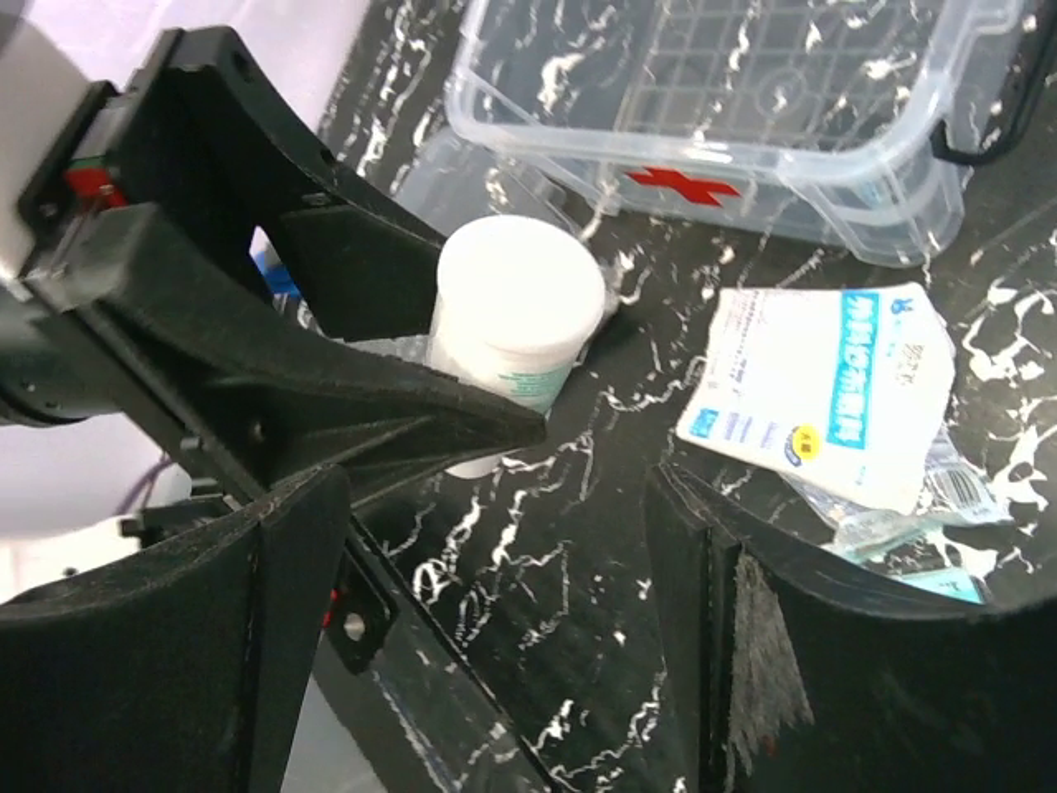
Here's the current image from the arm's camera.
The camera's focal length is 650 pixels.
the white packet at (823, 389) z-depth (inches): 11.2
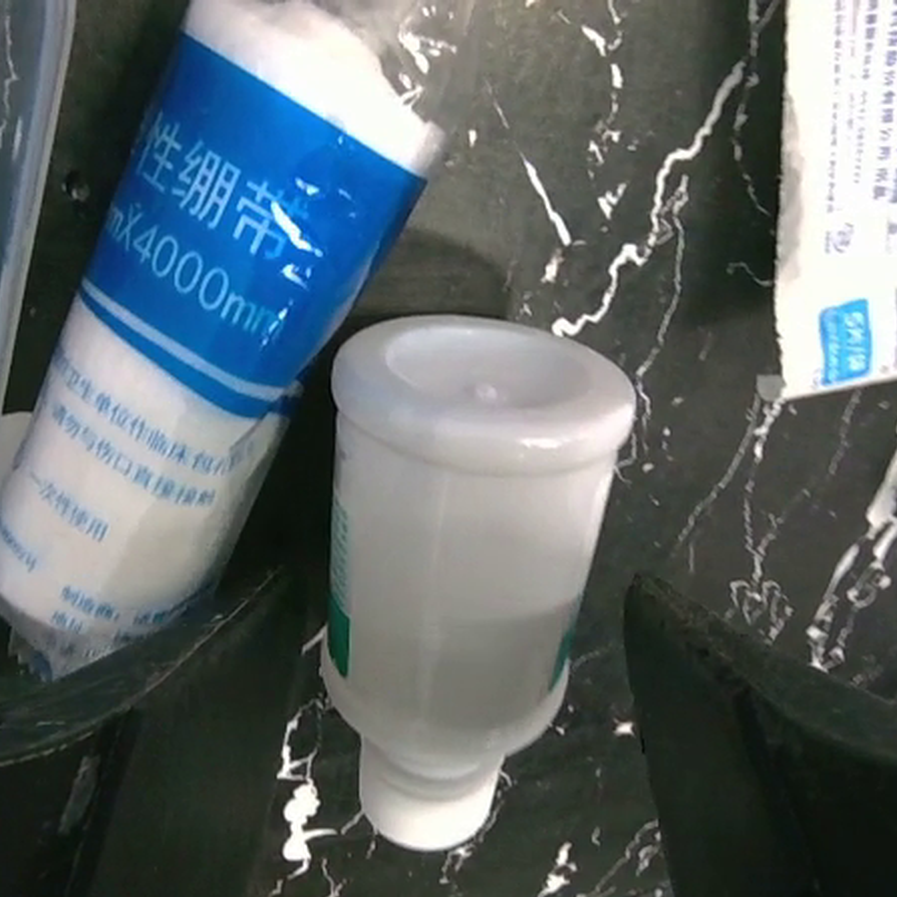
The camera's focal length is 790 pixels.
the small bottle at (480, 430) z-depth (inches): 4.1
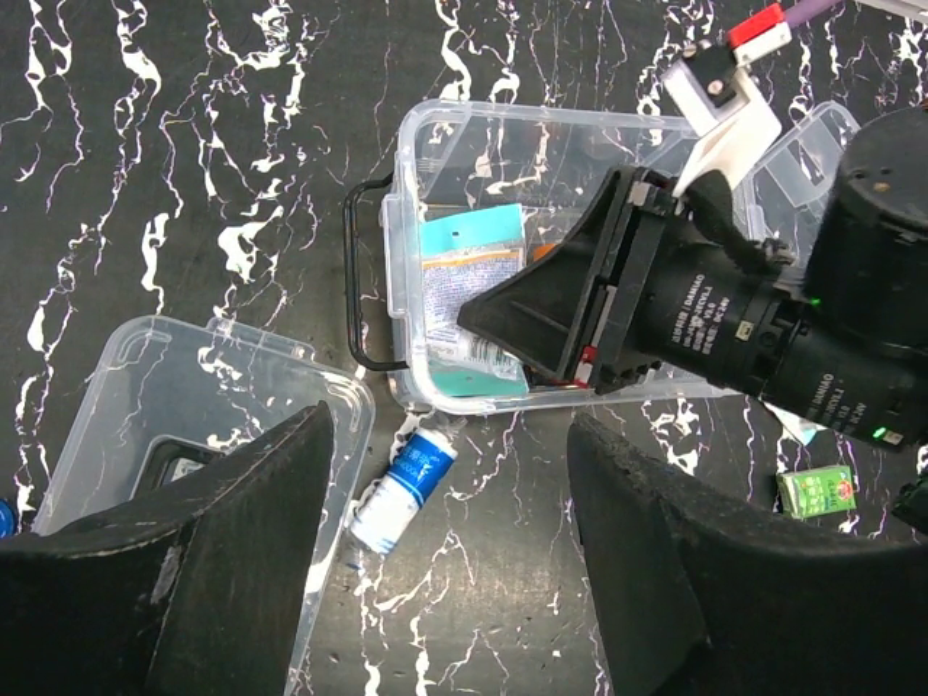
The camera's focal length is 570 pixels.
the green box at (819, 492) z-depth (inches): 17.5
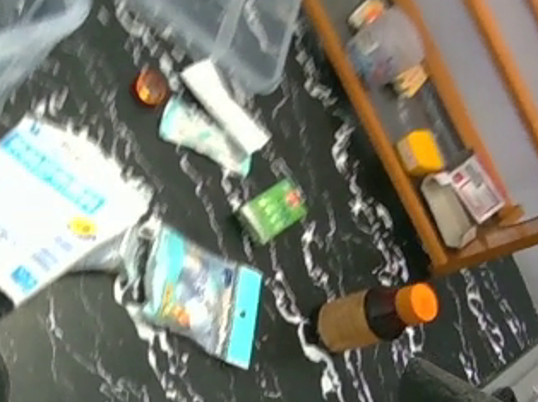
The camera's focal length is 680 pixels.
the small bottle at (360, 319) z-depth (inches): 20.3
